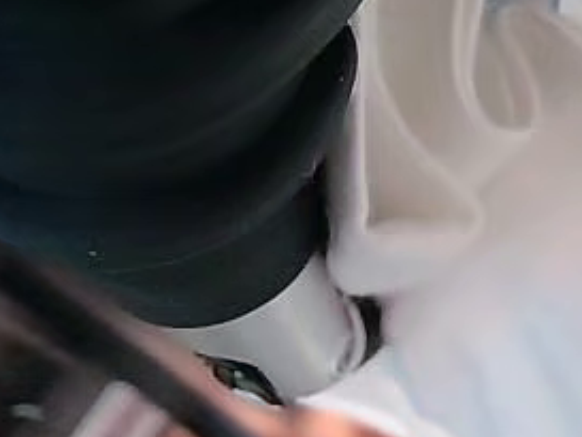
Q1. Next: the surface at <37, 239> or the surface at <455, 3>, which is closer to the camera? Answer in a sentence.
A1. Between the surface at <37, 239> and the surface at <455, 3>, the one that comes first in depth is the surface at <37, 239>.

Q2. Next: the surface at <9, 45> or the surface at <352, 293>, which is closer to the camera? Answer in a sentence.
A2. Between the surface at <9, 45> and the surface at <352, 293>, the one that comes first in depth is the surface at <9, 45>.

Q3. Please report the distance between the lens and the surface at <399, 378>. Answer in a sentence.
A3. The camera is separated from the surface at <399, 378> by 4.0 inches.

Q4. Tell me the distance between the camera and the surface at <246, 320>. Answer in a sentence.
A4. By my estimate, the surface at <246, 320> is 3.3 inches from the camera.

